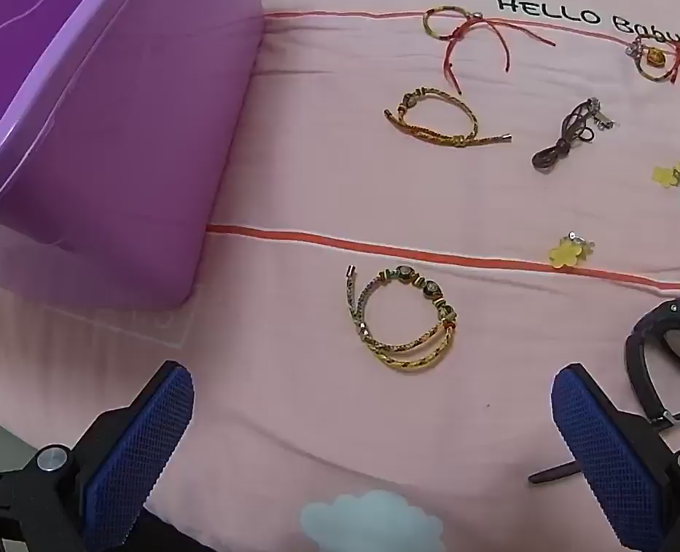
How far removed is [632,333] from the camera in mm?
212

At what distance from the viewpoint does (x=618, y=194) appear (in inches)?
10.07

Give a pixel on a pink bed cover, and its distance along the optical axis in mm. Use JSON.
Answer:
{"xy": [301, 162], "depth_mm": 305}

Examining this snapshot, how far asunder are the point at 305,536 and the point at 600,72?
1.322 feet

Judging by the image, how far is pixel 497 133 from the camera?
0.287 meters

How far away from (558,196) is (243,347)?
22.0 centimetres

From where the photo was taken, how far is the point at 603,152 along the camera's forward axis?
27.1 cm

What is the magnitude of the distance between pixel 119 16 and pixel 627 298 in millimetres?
307

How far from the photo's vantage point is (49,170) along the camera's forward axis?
13.5cm

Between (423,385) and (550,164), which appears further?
(550,164)

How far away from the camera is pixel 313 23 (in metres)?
0.372

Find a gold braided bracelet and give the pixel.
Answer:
[403,325]

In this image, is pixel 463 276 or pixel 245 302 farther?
pixel 245 302

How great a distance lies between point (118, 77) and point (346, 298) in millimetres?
171

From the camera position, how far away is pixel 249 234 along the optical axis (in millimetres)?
292

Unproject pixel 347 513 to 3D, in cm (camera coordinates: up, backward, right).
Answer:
(-13.1, -22.0, 0.2)

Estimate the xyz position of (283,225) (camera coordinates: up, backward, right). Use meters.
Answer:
(0.033, -0.289, -0.037)

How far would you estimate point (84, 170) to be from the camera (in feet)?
0.520

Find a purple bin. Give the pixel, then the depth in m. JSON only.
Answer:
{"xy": [31, 81], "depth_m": 0.117}

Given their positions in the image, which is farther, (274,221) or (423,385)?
(274,221)
